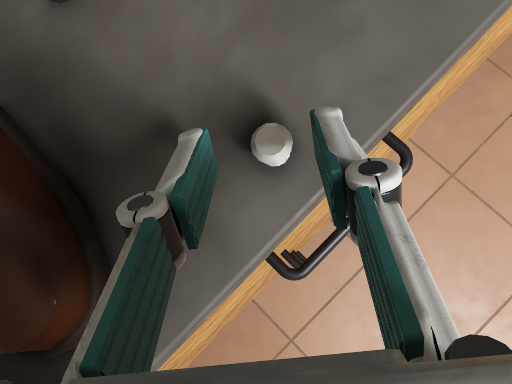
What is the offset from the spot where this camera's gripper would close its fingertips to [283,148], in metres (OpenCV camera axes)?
(0.012, -0.009, 0.036)

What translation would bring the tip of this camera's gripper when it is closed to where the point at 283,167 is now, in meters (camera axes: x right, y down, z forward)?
(0.013, -0.001, 0.056)

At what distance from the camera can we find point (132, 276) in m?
0.10

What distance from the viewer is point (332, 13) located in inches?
9.35

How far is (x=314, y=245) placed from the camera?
108.4 cm

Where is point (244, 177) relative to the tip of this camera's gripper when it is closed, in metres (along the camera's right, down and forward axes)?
(-0.009, 0.005, 0.059)

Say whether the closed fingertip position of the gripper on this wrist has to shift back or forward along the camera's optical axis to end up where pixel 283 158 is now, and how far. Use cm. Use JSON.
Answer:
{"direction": "forward", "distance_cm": 3.9}

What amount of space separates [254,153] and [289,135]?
2.0 centimetres

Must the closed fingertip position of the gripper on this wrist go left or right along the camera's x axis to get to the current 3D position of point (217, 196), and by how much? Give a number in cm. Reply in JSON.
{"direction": "left", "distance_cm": 2.4}

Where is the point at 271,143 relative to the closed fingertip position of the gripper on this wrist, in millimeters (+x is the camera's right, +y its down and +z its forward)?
(5, -12, 37)

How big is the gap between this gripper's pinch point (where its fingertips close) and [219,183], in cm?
6.5

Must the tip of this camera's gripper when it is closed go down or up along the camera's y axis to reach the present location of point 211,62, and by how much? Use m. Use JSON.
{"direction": "up", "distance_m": 0.065}

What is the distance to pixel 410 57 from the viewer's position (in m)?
0.23

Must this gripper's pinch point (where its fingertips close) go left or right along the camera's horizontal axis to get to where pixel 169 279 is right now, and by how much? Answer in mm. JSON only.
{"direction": "left", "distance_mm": 30}

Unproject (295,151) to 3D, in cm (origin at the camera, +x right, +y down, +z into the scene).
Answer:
(2.2, -2.3, 22.9)

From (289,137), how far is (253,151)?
20 millimetres

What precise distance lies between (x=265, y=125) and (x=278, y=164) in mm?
26

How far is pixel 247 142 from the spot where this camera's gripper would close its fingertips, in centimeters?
6.4

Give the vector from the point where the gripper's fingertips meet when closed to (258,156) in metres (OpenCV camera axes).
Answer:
(-0.001, -0.005, 0.040)

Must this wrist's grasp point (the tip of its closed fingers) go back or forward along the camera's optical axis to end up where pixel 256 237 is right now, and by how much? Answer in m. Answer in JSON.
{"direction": "forward", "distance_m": 0.053}
